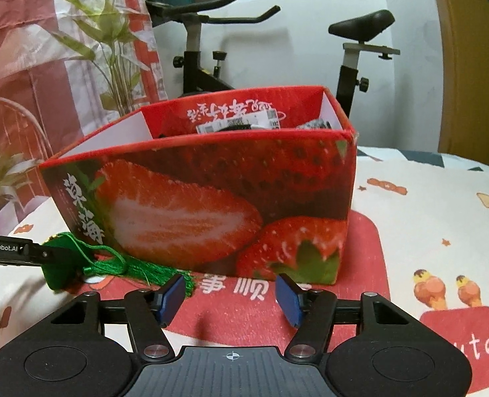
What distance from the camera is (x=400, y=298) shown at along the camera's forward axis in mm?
163

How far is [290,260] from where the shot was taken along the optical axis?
184 mm

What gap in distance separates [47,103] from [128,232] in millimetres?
475

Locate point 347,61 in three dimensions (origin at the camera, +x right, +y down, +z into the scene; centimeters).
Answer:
(35.0, -46.9, 69.6)

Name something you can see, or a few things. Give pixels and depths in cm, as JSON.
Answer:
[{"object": "box", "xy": [209, 204], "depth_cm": 17.2}, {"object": "exercise bike", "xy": [192, 71], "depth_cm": 86.4}, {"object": "plant", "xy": [115, 61], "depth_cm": 58.8}, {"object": "sachet", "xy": [59, 270], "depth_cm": 20.7}]

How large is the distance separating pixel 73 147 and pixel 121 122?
101 mm

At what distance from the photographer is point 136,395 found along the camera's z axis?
36mm

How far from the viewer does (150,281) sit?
0.21 m

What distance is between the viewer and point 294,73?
3.325 feet

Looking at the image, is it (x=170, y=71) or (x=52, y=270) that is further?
(x=170, y=71)

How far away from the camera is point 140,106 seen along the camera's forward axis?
2.356ft

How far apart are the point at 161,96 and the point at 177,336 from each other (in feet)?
2.75

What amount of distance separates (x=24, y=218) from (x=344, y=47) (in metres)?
1.02

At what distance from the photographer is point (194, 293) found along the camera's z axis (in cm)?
20.3

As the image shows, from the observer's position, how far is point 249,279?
208mm

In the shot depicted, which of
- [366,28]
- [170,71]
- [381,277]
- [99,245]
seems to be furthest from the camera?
[170,71]

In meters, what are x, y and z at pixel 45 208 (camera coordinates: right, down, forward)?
(-0.429, 0.010, 0.408)

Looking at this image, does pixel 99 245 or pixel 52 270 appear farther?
pixel 99 245
